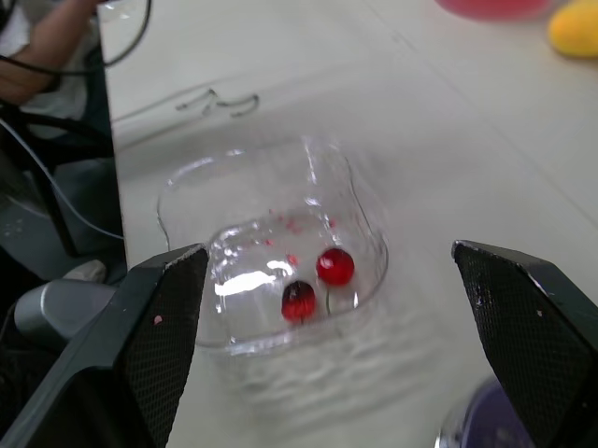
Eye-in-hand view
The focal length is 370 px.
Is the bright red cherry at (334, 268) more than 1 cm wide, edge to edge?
yes
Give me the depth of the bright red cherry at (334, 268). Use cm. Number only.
28.6
